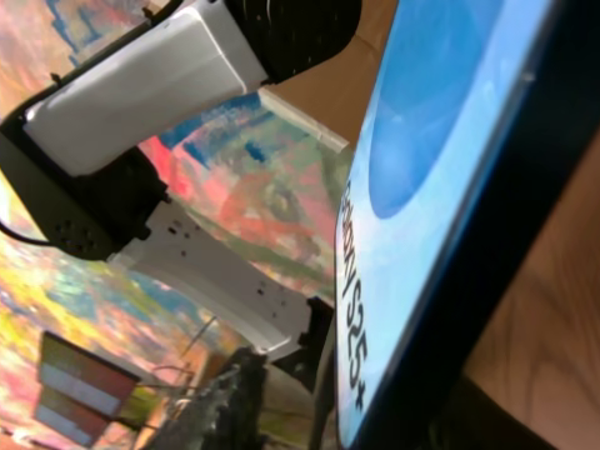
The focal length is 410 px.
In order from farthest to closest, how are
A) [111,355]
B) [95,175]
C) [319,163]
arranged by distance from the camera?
[111,355], [319,163], [95,175]

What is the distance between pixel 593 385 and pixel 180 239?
35.9 cm

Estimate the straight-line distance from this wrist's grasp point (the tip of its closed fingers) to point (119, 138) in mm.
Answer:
243

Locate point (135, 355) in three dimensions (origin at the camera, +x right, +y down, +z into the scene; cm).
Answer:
(-70.7, 56.3, 177.6)

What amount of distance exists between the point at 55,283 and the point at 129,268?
143.1cm

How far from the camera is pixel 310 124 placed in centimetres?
90.4

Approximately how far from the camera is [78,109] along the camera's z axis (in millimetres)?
267

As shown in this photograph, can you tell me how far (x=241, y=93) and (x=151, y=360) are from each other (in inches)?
70.52

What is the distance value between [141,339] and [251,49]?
5.566 ft

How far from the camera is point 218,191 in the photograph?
1.094 m

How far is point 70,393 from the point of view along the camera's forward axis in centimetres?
170.0

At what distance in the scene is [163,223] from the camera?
0.371 meters

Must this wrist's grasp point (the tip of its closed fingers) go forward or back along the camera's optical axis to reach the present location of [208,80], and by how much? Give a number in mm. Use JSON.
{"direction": "forward", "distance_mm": 139}

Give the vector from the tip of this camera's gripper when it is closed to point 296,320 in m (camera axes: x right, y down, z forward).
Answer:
(-0.007, 0.066, 0.331)

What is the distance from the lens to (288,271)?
1242mm

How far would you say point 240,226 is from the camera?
1160mm

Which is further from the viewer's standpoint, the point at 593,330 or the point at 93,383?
the point at 93,383

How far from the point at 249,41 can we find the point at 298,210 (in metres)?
0.875

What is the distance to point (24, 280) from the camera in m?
1.567

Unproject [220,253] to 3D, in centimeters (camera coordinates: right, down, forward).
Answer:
(-7.7, 2.7, 40.1)

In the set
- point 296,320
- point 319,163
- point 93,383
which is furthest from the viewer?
point 93,383

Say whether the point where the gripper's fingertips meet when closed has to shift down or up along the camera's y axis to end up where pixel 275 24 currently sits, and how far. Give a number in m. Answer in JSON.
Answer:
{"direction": "up", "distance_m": 0.136}

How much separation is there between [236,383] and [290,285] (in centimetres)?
121.3

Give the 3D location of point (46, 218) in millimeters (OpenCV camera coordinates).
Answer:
(-191, -5, 313)

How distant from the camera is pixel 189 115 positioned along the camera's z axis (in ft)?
0.842

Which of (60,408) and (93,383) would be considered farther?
(60,408)

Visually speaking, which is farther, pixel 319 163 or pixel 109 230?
pixel 319 163
